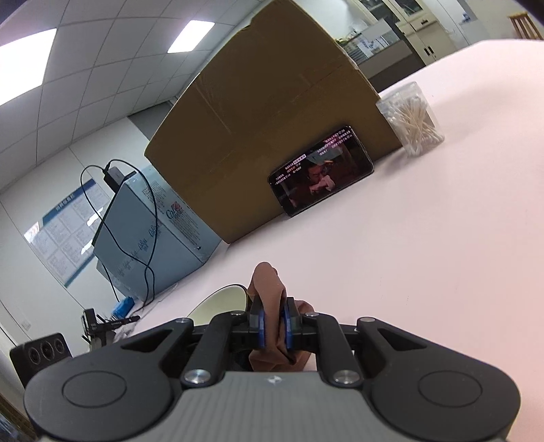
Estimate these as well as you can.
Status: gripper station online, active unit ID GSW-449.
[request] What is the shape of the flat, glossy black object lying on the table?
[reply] Rectangular
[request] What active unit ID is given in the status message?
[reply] GSW-449
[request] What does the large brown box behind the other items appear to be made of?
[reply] It appears to be made of cardboard.
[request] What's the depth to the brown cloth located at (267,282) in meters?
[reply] Approx. 0.122m
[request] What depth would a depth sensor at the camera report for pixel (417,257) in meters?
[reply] Approx. 0.164m
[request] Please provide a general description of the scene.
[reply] The view is tilted and shows a pale tabletop in an indoor room with ceiling panels and bright lights. A black gripper is at the bottom of the view, with a brown cloth and a pale rounded object close to it. Farther back are a flat black glossy object, a clear container of thin sticks and a large brown box.
